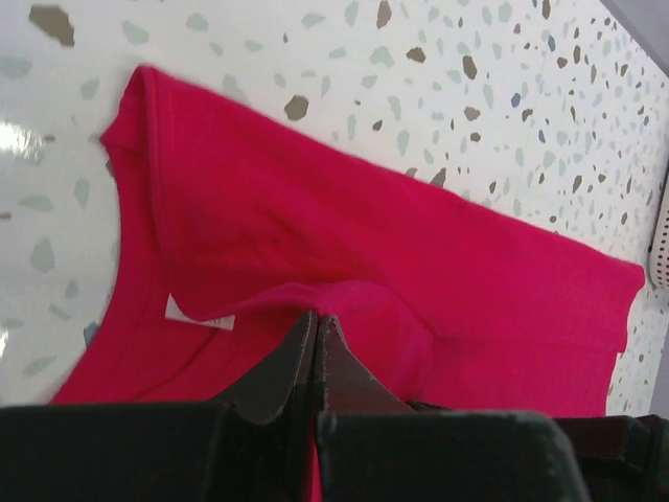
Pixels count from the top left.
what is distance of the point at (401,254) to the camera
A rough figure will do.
The camera is separated from the point at (401,254) by 13in.

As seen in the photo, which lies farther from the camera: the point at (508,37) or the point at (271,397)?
Of the point at (508,37) and the point at (271,397), the more remote from the camera is the point at (508,37).

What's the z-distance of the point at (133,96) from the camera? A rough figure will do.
In camera coordinates, the point at (133,96) has a depth of 8in.

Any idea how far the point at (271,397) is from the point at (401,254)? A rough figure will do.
Between the point at (271,397) and the point at (401,254), the distance is 10in.

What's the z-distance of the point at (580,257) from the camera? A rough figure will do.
The range from the camera to the point at (580,257) is 19in.

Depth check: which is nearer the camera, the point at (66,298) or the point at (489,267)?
Between the point at (66,298) and the point at (489,267), the lens is nearest to the point at (66,298).

